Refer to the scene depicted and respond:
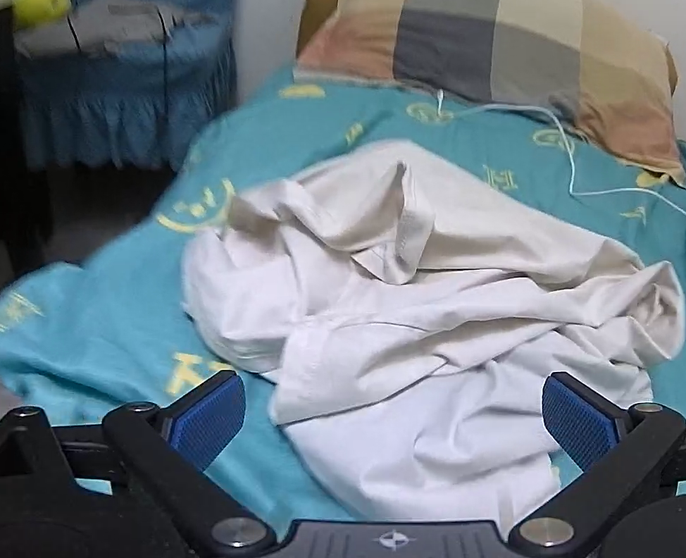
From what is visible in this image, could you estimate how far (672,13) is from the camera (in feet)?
3.196

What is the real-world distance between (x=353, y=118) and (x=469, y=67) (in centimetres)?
30.6

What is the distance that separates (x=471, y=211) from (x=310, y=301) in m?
0.127

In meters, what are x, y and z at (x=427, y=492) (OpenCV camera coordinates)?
(0.038, 0.102, 0.234)

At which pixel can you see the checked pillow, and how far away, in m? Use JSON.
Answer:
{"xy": [503, 44], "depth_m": 0.835}

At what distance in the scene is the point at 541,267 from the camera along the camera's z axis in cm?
32.5

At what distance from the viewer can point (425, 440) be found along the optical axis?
247mm

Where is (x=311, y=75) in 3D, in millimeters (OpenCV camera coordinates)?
(-55, -324, 800)

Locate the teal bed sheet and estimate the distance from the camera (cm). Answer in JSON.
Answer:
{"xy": [108, 319], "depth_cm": 35.2}

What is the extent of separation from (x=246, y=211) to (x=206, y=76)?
63.1 centimetres

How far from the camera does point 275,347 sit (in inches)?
12.05

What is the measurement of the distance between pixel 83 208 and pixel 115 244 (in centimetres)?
79.8

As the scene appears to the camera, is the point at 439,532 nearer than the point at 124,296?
Yes

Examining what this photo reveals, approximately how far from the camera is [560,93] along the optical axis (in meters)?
0.825

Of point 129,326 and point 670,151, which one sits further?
point 670,151

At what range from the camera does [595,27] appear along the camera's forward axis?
863mm

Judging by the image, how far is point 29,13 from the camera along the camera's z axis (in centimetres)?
79.8

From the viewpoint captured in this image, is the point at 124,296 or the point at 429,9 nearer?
the point at 124,296

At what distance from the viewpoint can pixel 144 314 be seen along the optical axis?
0.358 m
